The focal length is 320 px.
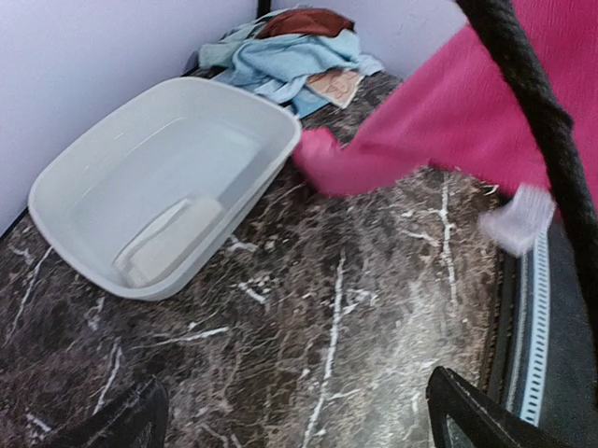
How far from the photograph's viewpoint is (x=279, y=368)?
0.331 metres

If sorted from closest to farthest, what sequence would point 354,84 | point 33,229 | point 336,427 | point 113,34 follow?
point 336,427 → point 33,229 → point 113,34 → point 354,84

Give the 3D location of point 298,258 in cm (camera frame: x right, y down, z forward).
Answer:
(1.0, 4.2, 41.3)

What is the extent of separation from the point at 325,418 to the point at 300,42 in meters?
0.635

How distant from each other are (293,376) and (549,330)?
412 mm

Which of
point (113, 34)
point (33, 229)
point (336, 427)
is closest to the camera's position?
point (336, 427)

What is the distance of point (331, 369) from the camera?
335 millimetres

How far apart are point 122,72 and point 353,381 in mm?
637

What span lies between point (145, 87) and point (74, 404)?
0.589 metres

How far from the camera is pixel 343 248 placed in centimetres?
42.9

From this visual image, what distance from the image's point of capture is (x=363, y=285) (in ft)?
1.313

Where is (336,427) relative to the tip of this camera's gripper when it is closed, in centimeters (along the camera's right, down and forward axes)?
(4.7, 16.5, 20.4)

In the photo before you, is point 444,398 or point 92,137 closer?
point 444,398

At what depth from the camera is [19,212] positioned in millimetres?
408

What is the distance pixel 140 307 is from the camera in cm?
34.9

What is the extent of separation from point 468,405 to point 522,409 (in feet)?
1.358

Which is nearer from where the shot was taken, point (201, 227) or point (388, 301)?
point (201, 227)

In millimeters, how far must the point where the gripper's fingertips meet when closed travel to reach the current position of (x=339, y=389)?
268

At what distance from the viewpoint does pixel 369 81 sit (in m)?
0.706

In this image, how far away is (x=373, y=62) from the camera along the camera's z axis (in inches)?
30.18

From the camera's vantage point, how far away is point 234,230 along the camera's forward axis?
41.3cm

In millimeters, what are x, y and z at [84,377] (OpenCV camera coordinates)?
(-239, 176, 288)

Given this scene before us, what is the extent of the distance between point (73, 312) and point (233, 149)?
344mm

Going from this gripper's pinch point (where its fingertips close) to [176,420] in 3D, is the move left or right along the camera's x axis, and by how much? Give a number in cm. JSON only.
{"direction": "left", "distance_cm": 12.5}

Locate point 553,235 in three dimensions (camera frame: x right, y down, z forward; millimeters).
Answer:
(525, 21, 492)

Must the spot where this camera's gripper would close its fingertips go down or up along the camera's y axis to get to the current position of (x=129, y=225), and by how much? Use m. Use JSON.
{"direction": "up", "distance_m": 0.054}
